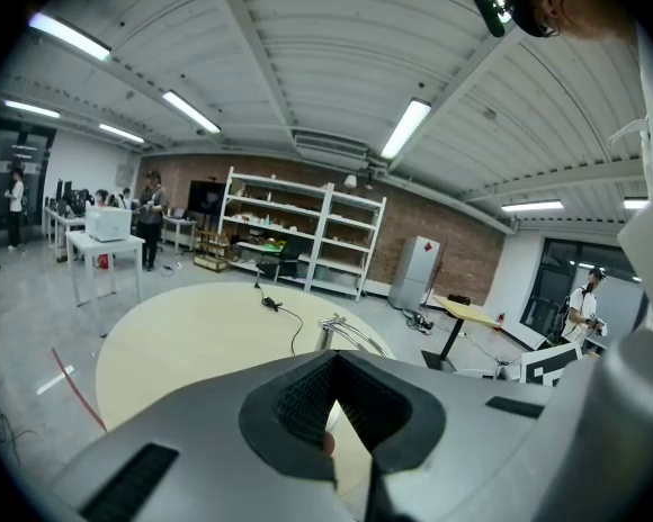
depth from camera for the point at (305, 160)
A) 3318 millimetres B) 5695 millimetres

A

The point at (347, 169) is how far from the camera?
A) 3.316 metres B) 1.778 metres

A

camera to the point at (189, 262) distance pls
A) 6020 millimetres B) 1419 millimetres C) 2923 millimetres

C

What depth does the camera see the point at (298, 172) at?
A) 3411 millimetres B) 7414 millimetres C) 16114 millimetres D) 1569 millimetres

A

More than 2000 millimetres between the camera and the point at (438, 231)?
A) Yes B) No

A

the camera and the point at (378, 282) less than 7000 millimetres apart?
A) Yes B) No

A

